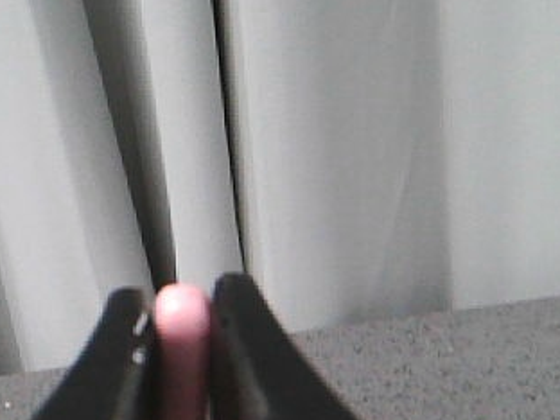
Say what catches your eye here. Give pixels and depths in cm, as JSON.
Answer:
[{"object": "pink chopstick", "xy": [178, 417], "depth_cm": 11.0}]

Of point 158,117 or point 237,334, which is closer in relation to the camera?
point 237,334

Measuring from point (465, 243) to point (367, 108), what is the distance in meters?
0.114

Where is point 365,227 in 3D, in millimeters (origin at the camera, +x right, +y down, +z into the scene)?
(48, 9, 521)

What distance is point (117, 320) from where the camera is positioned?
0.331 ft

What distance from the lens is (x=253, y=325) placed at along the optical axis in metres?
0.101

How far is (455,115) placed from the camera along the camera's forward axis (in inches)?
20.30

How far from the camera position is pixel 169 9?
1.425 ft

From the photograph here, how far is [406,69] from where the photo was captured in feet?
1.631

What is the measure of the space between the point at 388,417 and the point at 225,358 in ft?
1.215

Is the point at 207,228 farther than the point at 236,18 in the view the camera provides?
Yes

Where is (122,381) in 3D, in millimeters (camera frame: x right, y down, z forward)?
(-15, 17, 88)

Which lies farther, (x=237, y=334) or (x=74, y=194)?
(x=74, y=194)

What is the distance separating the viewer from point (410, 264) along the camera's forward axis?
0.548m

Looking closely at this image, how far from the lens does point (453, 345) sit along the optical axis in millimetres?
498

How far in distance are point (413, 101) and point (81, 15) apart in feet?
0.630

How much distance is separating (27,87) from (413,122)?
0.217 metres

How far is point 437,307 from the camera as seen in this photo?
0.570 m
